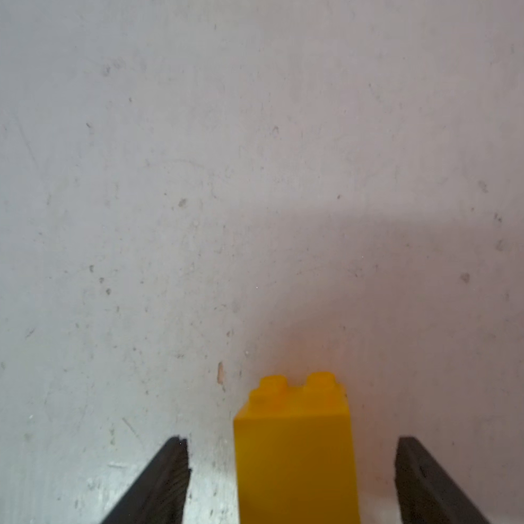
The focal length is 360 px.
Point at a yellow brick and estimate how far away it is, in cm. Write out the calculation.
Pixel: (294, 435)
Endpoints: (237, 480), (355, 472)
Size in the image = sqrt((355 - 237)**2 + (480 - 472)**2) = 118 px
True size ~ 3.3 cm
Distance = focal length * true size / size in the image = 360 * 3.3 / 118 = 10.1 cm
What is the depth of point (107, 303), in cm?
13.7
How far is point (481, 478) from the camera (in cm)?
11.9
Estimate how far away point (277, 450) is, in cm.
10.1
